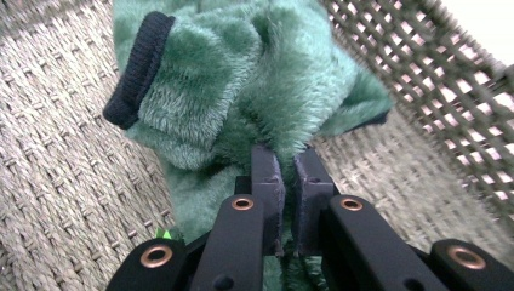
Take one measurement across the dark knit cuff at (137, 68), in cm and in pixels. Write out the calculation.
Actual size ~ 1.1 cm
Endpoints: (127, 64), (154, 75)
Size in pixels = sqrt((154 - 127)**2 + (75 - 64)**2) = 29 px
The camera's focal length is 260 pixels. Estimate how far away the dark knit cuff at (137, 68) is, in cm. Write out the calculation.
Depth = focal length * actual size / size in pixels = 260 * 1.1 / 29 = 9.9 cm
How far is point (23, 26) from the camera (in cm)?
17.9
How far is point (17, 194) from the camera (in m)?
0.153
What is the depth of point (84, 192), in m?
0.157
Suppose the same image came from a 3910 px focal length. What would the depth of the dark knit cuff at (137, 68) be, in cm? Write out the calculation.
Depth = focal length * actual size / size in pixels = 3910 * 1.1 / 29 = 148.3 cm
